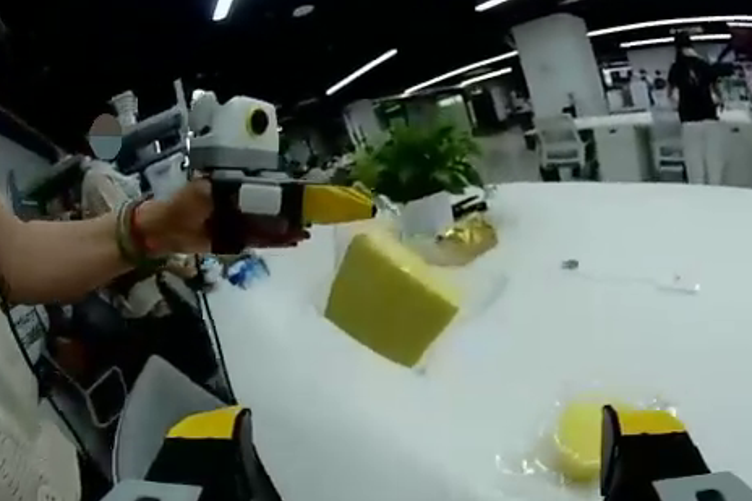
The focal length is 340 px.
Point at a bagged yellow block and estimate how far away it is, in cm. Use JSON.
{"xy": [391, 299], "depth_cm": 23.7}
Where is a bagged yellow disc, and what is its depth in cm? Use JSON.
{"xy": [574, 438], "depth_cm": 25.8}
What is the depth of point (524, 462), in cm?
28.9
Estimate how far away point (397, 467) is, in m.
0.33
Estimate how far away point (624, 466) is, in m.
0.07
